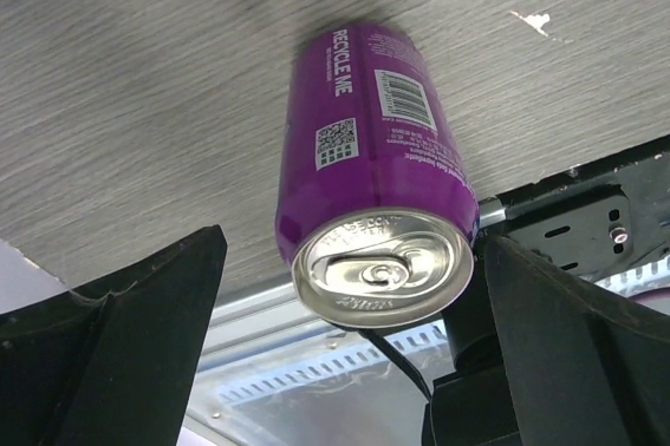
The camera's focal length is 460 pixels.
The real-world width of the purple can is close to 5.8 cm.
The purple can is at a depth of 11.8 cm.
